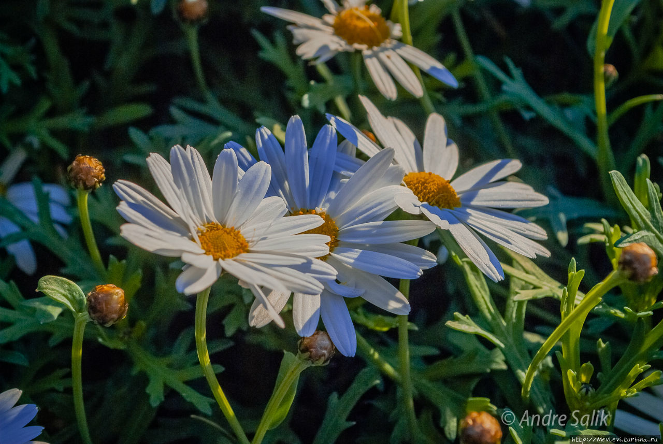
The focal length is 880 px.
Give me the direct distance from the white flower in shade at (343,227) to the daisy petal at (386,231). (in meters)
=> Measured point to point, the white flower in shade at (343,227) and the daisy petal at (386,231) are 0.011 meters apart.
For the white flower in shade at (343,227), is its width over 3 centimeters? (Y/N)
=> Y
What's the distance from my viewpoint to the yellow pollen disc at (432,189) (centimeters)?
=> The yellow pollen disc at (432,189) has a depth from the camera of 21.4 centimeters.
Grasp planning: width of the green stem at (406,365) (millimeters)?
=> Width-wise, the green stem at (406,365) comes in at 2 millimeters.
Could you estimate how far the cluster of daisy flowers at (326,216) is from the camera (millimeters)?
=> The camera is separated from the cluster of daisy flowers at (326,216) by 200 millimeters.
